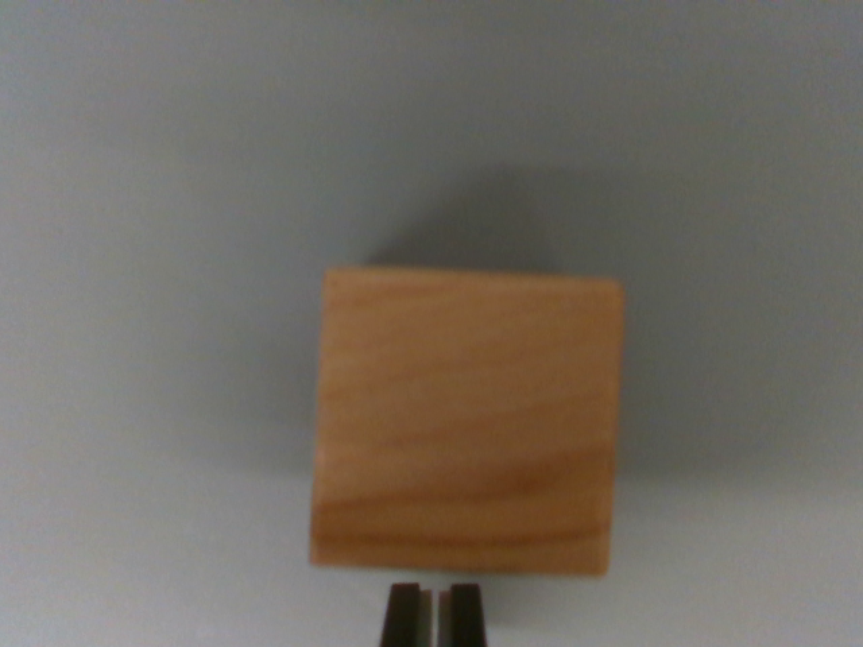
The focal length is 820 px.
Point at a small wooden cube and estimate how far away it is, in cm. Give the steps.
Location: (468, 384)
Edge pixels: (316, 414), (616, 427)
Size in pixels = sqrt((616 - 316)^2 + (427 - 414)^2) = 300 px
Physical size ≈ 4.3 cm
Distance from the camera = focal length * physical size / size in pixels = 820 * 4.3 / 300 = 11.8 cm
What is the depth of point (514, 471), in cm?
11.8
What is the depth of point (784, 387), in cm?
16.1
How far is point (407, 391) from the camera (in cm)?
11.7
